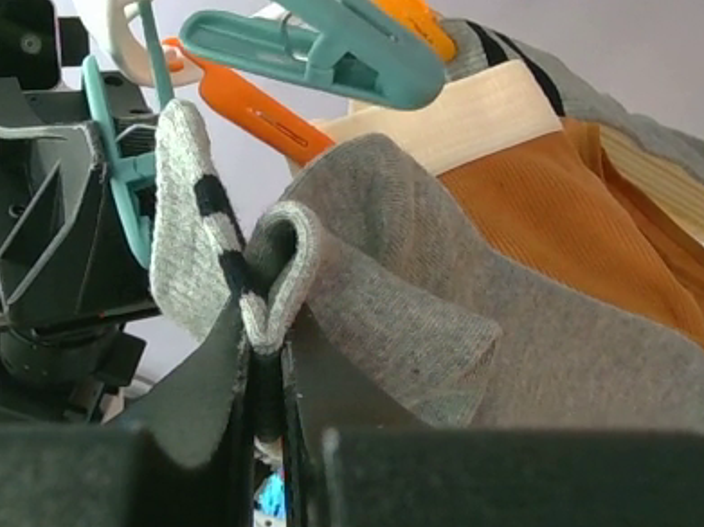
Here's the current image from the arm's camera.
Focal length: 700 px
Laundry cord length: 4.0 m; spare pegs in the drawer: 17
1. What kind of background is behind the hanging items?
They hang in front of a plain, pale greyish wall or similar surface.
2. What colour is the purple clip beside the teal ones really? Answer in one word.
Orange
3. Should the TCP slide left or right to align with the striped cuff seen at (191, 214)?
Left
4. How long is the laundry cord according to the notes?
The laundry cord is 4.0 m long.
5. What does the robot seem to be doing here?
It seems to be handling socks or similar knitted items on a clip hanger, either hanging them up or taking them down.
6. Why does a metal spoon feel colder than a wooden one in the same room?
Metal conducts heat away from your hand faster than wood does, so it feels colder even at the same temperature.
